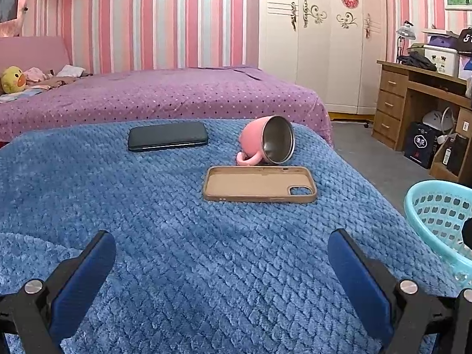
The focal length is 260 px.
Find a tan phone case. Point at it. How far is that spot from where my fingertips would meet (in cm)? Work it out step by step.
Where the fingertips would meet: pixel (219, 227), depth ≈ 13.1 cm
Tan phone case: pixel (233, 183), depth ≈ 35.5 cm
Forward = object depth - fingertip depth = 35.5 - 13.1 = 22.4 cm
Right of the fingertips ≈ 1.8 cm
Down from the fingertips ≈ -0.2 cm
Distance = √(forward² + right² + down²) = √(22.4² + 1.8² + (-0.2)²) = 22.5 cm
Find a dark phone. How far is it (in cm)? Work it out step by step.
Pixel: (179, 134)
Opposite edges: (128, 140), (207, 132)
Span in pixels = √((207 - 128)² + (140 - 132)²) = 79 px
True span ≈ 15.2 cm
Depth = focal length × true span / span in pixels = 260 × 15.2 / 79 = 50.0 cm
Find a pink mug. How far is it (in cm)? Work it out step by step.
Pixel: (275, 144)
Opposite edges: (238, 140), (294, 140)
Span in pixels = 294 - 238 = 56 px
True span ≈ 9.5 cm
Depth = focal length × true span / span in pixels = 260 × 9.5 / 56 = 44.1 cm
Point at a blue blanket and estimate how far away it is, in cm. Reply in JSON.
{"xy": [221, 326], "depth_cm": 16.4}
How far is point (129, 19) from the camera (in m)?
2.59
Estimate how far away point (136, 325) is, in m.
0.16
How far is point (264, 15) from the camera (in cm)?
218.3
